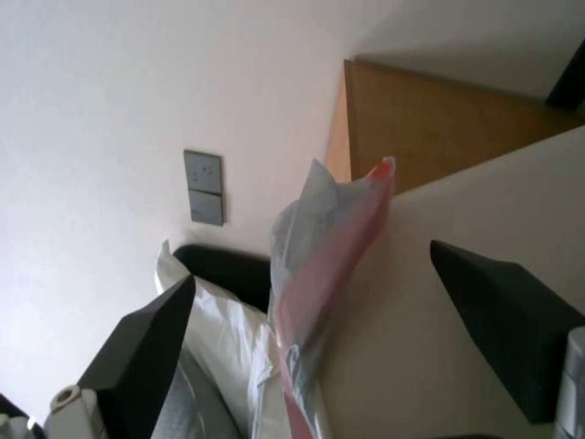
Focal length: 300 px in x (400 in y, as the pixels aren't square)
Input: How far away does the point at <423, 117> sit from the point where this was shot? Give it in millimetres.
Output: 459
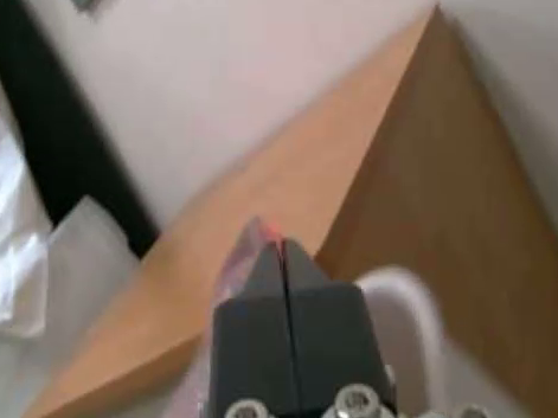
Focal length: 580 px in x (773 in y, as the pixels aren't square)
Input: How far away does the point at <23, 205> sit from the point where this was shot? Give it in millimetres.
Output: 712
